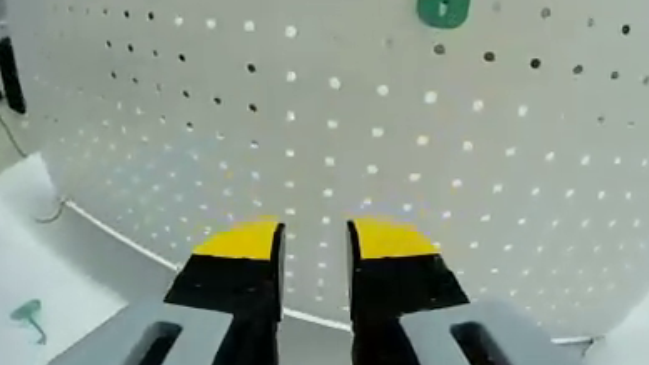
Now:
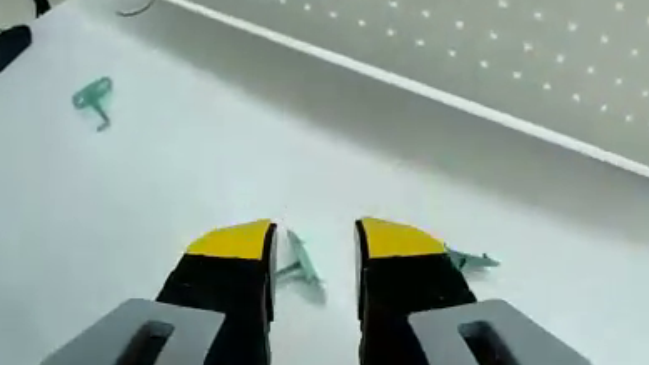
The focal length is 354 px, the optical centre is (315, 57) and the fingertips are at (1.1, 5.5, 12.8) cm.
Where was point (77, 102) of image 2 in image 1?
[14, 317]
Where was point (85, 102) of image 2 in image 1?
[21, 316]
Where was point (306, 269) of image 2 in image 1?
out of view
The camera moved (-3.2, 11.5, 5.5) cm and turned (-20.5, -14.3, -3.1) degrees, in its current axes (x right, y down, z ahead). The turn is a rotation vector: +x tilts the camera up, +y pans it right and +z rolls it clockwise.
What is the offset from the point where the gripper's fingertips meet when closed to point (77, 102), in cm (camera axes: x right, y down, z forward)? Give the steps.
In image 1: (14, 317)
Lens distortion: too large to triangulate
Depth by eye ≈ 26.7 cm
Right of the camera ≈ -21.7 cm
Down from the camera ≈ 4.1 cm
Offset = (right, down, depth) - fingertips = (-21.7, 4.1, 26.7) - (1.1, 5.5, 12.8) = (-22.8, -1.4, 13.9) cm
Between the fingers? no
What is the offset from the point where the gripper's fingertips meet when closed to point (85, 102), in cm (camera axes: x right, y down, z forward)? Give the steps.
In image 1: (21, 316)
Lens distortion: too large to triangulate
Depth by eye ≈ 27.3 cm
Right of the camera ≈ -21.1 cm
Down from the camera ≈ 4.1 cm
Offset = (right, down, depth) - fingertips = (-21.1, 4.1, 27.3) - (1.1, 5.5, 12.8) = (-22.2, -1.4, 14.5) cm
Between the fingers? no
